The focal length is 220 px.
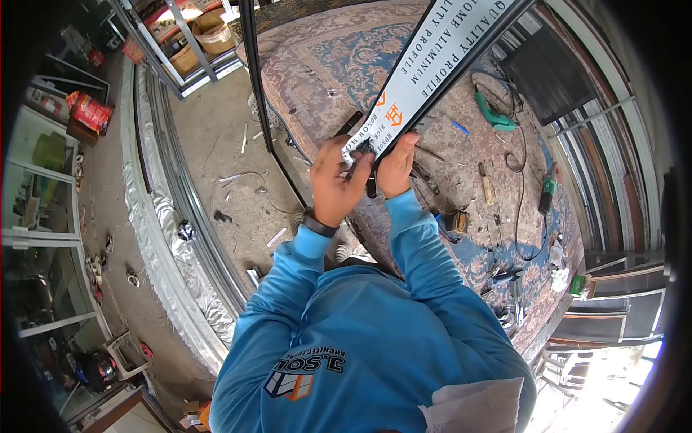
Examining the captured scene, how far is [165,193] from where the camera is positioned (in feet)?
4.222

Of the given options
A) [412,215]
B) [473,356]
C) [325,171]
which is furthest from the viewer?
[412,215]

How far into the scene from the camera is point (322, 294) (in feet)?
1.469

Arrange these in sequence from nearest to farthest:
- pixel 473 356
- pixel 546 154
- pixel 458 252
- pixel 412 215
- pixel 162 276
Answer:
pixel 473 356 → pixel 412 215 → pixel 458 252 → pixel 546 154 → pixel 162 276

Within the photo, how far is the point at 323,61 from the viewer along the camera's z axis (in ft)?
2.311

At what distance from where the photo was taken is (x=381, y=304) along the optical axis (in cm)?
36.1

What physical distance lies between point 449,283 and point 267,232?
1.240 meters

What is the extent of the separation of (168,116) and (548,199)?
2.764 metres

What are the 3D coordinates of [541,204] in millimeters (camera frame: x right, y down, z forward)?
(967, -88, 741)

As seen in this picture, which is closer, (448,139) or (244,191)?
(448,139)

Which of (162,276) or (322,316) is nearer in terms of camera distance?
(322,316)

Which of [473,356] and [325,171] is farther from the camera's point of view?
[325,171]

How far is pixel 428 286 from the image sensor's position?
363mm

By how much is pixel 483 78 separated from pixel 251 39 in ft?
3.549

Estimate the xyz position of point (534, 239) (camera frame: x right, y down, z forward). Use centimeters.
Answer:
(90.3, 8.0, 74.1)

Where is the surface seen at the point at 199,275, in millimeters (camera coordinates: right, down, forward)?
(-988, 367, 1291)

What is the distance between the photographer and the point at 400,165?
0.307 metres

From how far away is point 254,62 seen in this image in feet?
2.016

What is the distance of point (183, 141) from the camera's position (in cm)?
136.9

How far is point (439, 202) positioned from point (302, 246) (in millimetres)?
524

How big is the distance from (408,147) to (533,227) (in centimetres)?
92.9

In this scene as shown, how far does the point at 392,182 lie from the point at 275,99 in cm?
60.7

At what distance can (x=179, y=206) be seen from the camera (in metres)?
1.335
